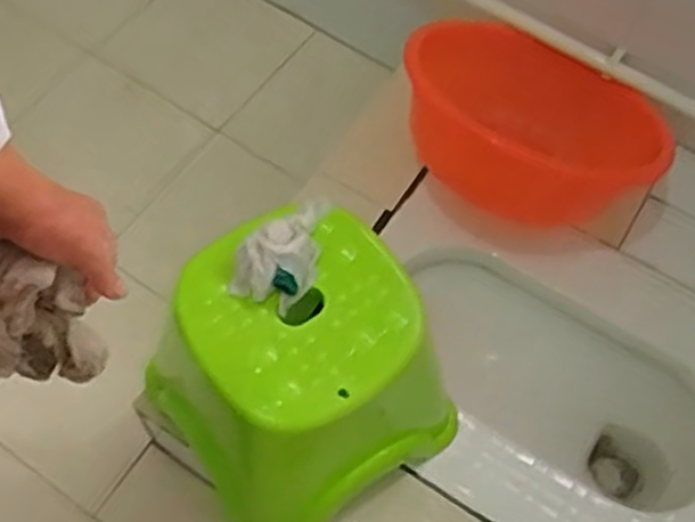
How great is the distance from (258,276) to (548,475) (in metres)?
0.53

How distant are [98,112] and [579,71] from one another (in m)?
0.88

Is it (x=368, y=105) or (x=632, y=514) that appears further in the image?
(x=368, y=105)

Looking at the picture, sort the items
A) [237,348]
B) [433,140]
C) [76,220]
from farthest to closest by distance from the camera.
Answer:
[433,140]
[237,348]
[76,220]

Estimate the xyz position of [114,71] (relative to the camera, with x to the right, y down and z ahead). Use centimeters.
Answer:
(-44.5, -36.2, 158.9)

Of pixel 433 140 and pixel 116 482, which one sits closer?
pixel 433 140

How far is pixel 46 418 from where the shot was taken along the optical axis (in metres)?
1.24

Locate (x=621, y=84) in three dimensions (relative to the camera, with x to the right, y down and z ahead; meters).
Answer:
(0.404, -0.259, 1.220)

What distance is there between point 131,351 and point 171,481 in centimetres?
20.9

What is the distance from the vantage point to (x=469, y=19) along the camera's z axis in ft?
4.36

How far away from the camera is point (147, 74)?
156.7 cm

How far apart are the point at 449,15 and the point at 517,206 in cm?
42.6

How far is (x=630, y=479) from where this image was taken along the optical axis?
127.8cm

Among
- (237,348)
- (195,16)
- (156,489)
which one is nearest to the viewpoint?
(237,348)

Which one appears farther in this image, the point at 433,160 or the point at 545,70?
the point at 545,70

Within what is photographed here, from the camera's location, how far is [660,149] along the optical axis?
111.4 centimetres

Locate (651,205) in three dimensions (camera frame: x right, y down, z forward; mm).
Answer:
(474, -86, 1303)

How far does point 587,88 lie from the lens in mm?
1220

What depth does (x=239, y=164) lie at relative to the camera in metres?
1.46

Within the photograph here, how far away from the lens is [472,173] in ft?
3.50

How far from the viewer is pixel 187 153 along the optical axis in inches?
58.78

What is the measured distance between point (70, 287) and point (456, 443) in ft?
2.11

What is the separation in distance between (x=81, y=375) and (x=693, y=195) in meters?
0.98
